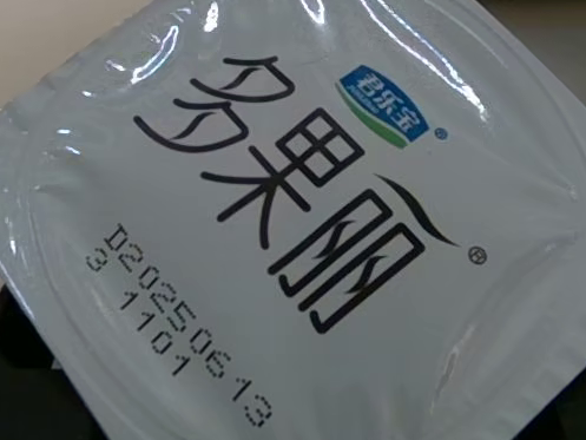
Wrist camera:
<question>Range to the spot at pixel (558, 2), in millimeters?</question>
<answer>It's roughly 436 millimeters from the lens.</answer>
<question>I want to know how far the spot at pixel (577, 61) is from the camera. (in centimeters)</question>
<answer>It's about 40.2 centimeters away.</answer>
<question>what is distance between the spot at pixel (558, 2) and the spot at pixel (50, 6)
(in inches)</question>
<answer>About 11.3 inches, straight-line.</answer>
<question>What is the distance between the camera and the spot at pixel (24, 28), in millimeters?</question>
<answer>407 millimeters, roughly.</answer>
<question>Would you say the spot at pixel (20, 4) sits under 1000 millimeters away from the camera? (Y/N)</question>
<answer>Y</answer>
